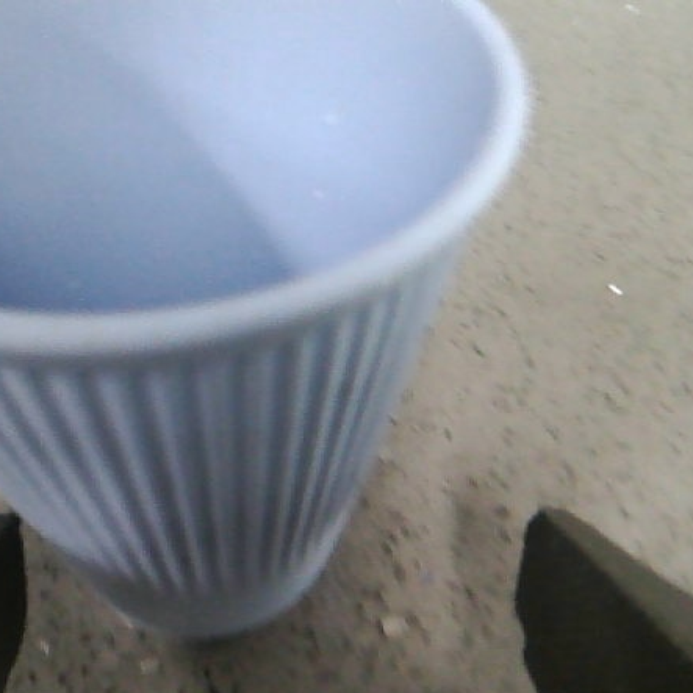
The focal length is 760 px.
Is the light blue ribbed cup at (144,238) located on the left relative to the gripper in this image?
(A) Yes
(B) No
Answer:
A
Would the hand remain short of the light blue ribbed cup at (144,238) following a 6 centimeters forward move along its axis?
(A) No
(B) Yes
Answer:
A
